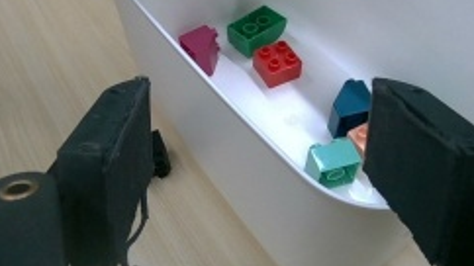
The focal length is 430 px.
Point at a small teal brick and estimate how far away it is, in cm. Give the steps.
Pixel: (333, 161)
Edges: (327, 143), (339, 185)
Span in pixels = sqrt((339 - 327)^2 + (185 - 143)^2) = 44 px
Real span: about 3.0 cm
Distance from the camera = focal length * real span / span in pixels = 430 * 3.0 / 44 = 29.3 cm
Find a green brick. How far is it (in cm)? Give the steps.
Pixel: (255, 30)
Edges: (233, 45), (279, 15)
Span in pixels = sqrt((279 - 233)^2 + (45 - 15)^2) = 55 px
Real span: about 5.4 cm
Distance from the camera = focal length * real span / span in pixels = 430 * 5.4 / 55 = 42.2 cm
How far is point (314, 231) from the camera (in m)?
0.18
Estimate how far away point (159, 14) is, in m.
0.36
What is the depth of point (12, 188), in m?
0.07
